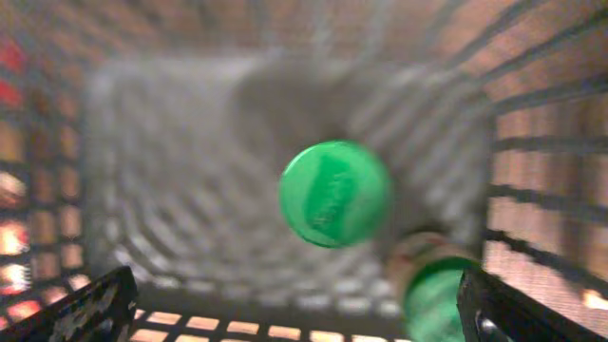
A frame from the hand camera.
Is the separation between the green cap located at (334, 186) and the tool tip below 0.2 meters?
yes
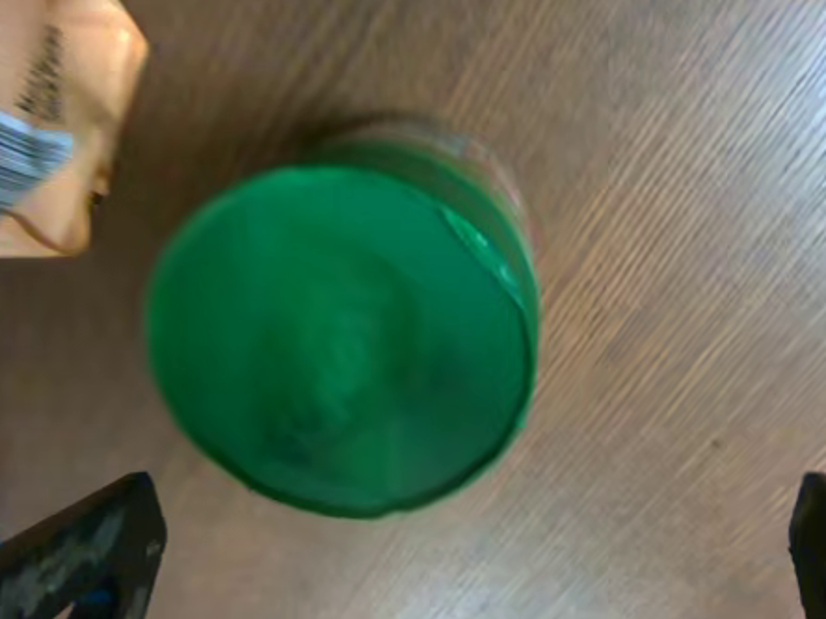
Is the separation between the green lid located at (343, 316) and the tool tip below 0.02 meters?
no
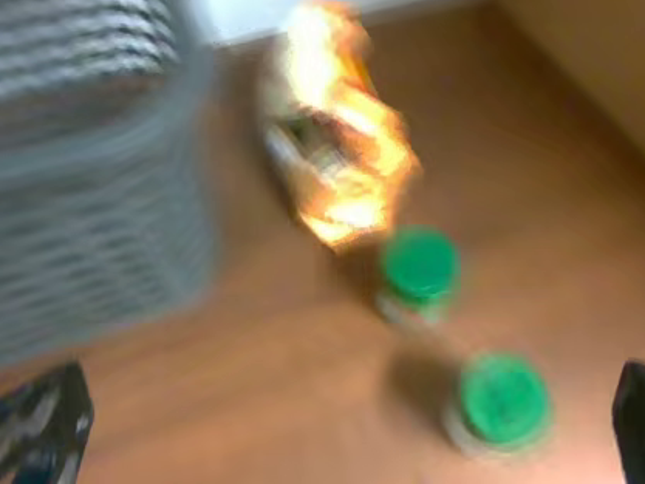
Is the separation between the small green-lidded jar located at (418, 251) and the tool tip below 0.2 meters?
no
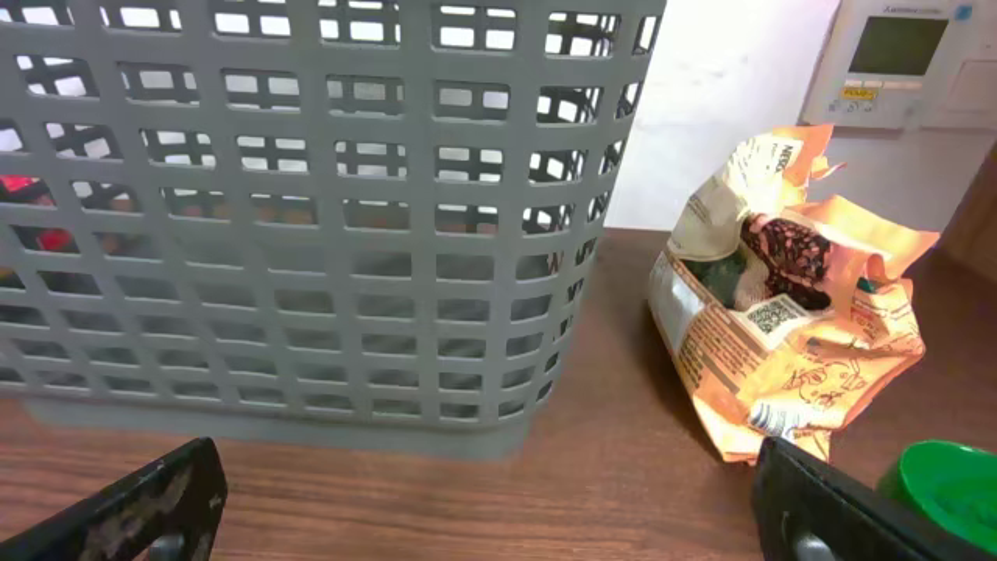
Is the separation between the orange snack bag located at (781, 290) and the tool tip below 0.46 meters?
yes
